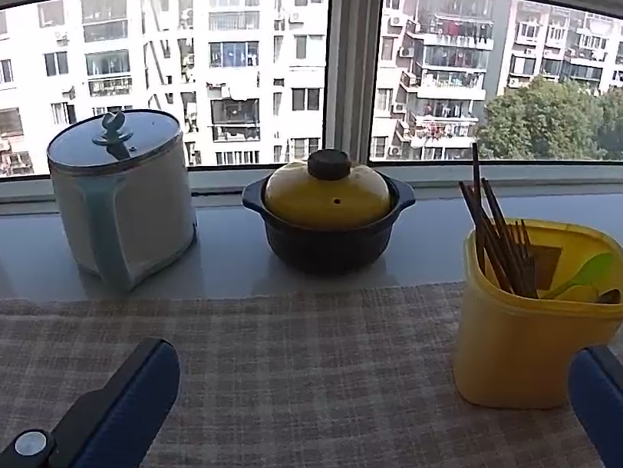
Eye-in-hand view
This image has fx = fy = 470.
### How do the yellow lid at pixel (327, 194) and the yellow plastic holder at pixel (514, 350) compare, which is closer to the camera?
the yellow plastic holder

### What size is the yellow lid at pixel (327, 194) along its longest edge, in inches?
about 5.5 in

